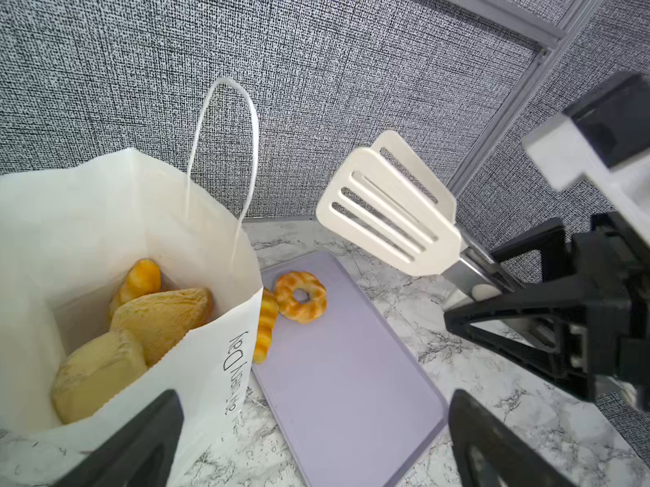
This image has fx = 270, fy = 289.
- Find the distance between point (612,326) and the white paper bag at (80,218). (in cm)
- About 39.4 centimeters.
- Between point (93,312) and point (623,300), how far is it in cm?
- About 47.8 centimeters.
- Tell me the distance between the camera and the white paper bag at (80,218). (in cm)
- About 25.0 centimeters.
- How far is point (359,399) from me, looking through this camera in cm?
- About 43.6 centimeters.
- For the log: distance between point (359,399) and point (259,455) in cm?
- About 16.8 centimeters.
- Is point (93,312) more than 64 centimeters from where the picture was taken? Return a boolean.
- False
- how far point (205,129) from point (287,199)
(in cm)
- About 24.4 centimeters.
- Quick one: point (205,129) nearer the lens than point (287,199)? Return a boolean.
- True
